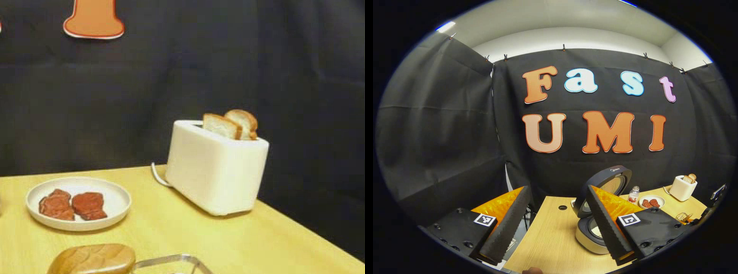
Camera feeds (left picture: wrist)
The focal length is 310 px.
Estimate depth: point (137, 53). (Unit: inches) The z-distance from the camera to point (137, 53) is 31in.
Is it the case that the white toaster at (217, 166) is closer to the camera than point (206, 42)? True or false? true
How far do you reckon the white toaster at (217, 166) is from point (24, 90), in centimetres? The estimated distance from point (24, 90) to the white toaster at (217, 166) is 49cm.
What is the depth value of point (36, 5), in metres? Measured from the camera, point (36, 5) is 0.62m away.
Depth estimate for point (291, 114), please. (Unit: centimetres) The distance from the camera to point (291, 114) is 95cm.
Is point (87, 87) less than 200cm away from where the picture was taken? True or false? true
